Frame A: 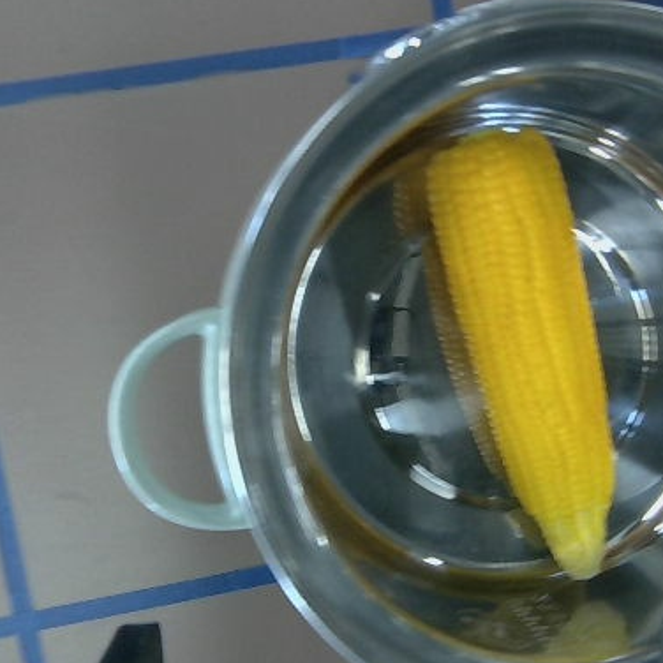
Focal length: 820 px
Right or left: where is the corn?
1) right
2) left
1
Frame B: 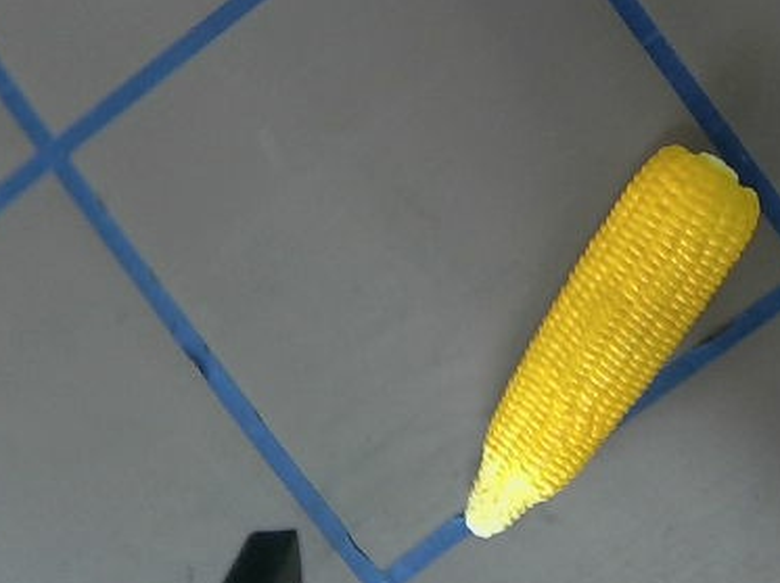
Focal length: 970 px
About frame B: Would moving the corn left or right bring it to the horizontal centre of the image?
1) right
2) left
2
